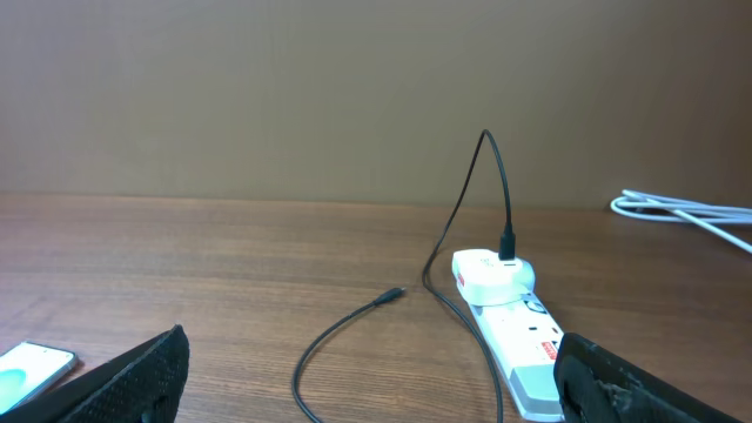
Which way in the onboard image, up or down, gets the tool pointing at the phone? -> Down.
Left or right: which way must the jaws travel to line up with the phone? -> Left.
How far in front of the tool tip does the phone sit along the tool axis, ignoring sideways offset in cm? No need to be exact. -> Approximately 17 cm.
